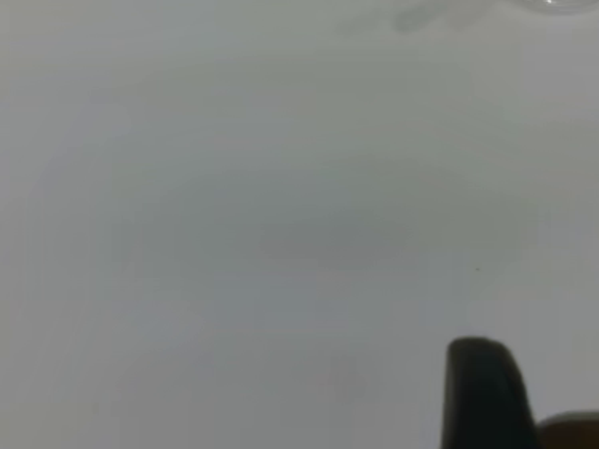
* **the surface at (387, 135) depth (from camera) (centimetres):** 52.0
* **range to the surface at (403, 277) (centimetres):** 49.0
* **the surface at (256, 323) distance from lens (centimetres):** 48.4
